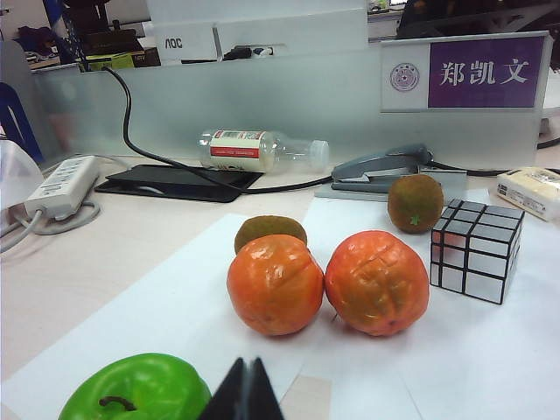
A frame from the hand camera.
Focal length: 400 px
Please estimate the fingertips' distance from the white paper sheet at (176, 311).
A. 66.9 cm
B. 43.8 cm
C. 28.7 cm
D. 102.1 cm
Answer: C
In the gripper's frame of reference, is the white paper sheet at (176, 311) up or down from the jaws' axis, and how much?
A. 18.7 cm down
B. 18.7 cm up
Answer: A
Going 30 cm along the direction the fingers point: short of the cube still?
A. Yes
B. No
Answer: B
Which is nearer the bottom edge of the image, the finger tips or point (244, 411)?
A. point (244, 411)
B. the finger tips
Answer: A
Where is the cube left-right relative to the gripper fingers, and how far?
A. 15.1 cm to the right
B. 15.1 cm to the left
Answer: A
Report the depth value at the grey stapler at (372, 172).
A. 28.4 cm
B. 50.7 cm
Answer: B
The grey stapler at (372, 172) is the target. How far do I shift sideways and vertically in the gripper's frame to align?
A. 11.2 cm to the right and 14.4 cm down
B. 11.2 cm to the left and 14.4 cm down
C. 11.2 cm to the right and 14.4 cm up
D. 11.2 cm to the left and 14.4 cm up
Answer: A
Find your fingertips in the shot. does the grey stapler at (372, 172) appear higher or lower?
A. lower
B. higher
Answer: B
